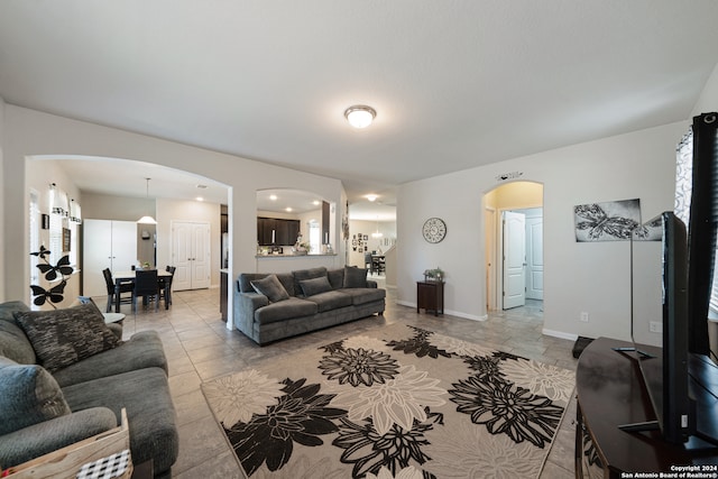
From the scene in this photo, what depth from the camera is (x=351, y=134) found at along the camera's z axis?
11.0 ft

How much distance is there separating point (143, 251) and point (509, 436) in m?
9.30

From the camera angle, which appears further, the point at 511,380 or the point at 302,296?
the point at 302,296

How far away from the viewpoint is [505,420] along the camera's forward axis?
207cm

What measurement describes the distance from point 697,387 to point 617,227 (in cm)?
321

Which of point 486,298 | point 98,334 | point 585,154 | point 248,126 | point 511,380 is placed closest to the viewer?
point 98,334

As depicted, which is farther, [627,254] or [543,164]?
[543,164]

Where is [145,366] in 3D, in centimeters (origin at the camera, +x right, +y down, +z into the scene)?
(-157, 93, 197)

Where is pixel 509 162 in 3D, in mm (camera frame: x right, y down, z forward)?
(2499, -1282, 4430)

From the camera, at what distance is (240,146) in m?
3.80

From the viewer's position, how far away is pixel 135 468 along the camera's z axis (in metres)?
1.08

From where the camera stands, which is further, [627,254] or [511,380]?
[627,254]

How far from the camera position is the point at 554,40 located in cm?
181

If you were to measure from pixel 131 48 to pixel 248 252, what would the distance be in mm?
3012

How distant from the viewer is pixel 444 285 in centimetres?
530

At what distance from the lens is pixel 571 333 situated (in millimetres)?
3850

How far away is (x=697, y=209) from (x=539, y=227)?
17.4ft

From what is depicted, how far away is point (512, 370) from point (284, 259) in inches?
151

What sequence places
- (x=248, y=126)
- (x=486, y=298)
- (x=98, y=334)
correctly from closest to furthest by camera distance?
(x=98, y=334) → (x=248, y=126) → (x=486, y=298)

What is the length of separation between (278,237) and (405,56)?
8.53 metres

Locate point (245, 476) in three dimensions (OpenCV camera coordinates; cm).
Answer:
(-67, 140, 158)

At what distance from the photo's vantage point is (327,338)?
388 cm

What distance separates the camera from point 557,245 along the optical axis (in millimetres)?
3975
